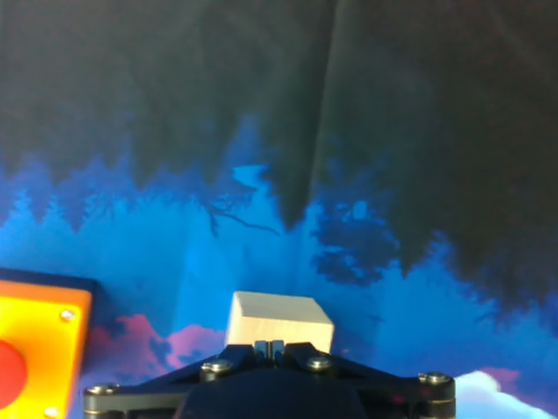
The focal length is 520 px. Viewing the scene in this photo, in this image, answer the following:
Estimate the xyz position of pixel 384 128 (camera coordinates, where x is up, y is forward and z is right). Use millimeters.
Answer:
(59, 385, 77)

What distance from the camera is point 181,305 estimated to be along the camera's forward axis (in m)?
0.375

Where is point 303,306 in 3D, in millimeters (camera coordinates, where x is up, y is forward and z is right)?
(-68, 366, 17)

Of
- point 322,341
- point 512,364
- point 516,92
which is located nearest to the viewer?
point 322,341

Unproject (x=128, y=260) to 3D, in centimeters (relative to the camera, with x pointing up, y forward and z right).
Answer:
(-3.5, 36.4, -10.4)

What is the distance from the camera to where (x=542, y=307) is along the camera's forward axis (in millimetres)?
427

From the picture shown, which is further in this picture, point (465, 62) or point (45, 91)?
point (465, 62)

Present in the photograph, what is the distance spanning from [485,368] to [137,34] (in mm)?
364

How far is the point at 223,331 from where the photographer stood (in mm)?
382

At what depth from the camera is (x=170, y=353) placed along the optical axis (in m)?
0.377

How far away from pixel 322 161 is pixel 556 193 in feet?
0.629

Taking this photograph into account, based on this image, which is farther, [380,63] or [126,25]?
[380,63]

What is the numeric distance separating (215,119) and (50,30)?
11.8 cm

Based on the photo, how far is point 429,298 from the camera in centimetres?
40.9

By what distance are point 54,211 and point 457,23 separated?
31.4 cm

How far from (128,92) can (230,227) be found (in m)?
0.115

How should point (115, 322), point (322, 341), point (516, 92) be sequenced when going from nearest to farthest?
point (322, 341) < point (115, 322) < point (516, 92)

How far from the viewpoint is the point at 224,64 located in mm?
360

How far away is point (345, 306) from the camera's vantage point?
15.63 inches

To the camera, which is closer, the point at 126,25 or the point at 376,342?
the point at 126,25

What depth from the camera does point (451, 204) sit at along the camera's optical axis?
402 mm

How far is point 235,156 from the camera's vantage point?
0.369 m

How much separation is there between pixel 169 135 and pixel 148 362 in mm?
161
